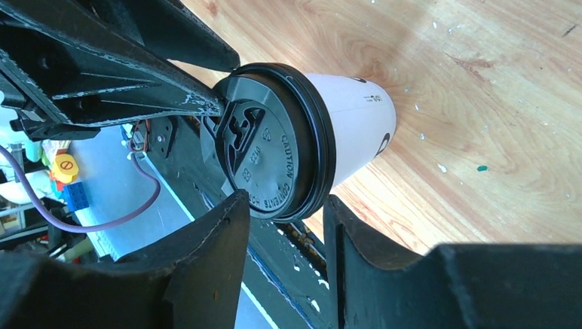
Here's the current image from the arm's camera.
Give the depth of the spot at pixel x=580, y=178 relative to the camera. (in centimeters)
Close to 17.6 centimeters.
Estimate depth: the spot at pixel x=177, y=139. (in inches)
17.6 inches from the camera.
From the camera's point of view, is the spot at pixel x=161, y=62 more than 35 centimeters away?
No
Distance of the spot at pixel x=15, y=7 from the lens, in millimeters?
Roughly 112 millimeters.
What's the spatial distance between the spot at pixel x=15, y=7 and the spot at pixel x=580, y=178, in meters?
About 0.273 meters, straight-line.
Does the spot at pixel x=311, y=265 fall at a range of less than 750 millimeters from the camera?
Yes
